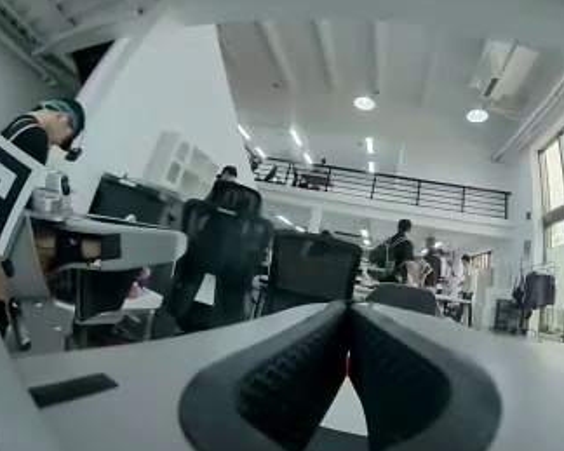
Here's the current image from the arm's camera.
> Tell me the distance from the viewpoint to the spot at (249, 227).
1.489 metres
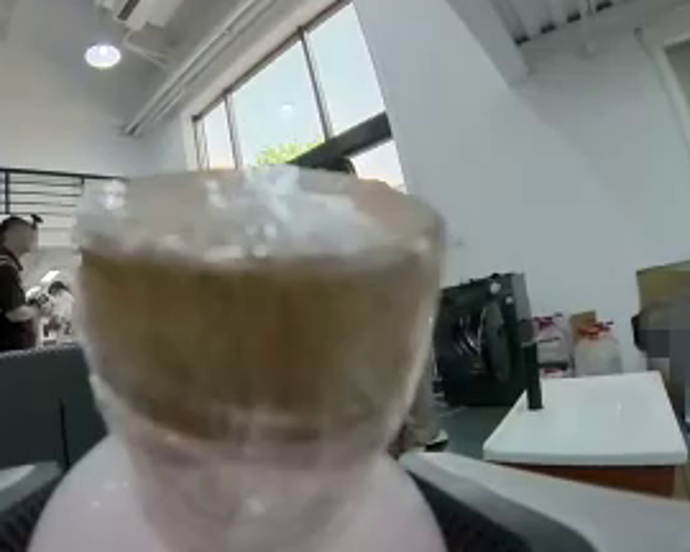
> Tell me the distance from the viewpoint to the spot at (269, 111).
5.334 metres
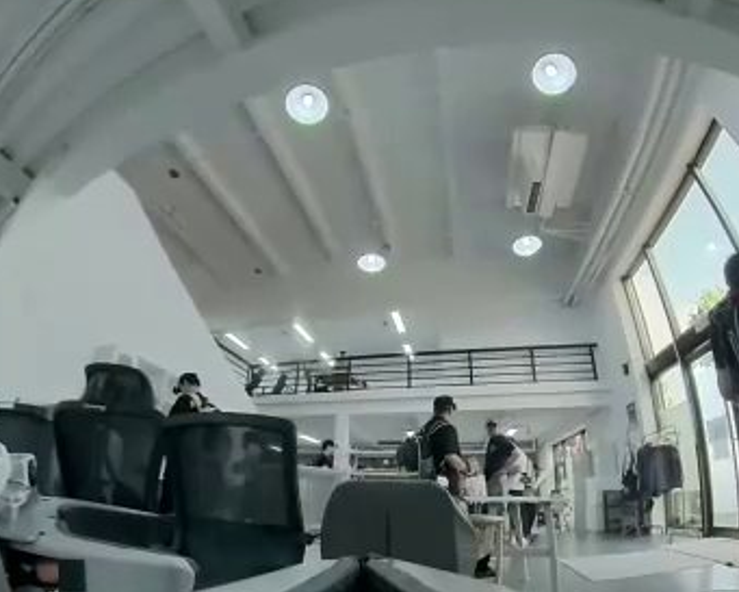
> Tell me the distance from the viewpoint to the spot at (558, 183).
4.917 metres
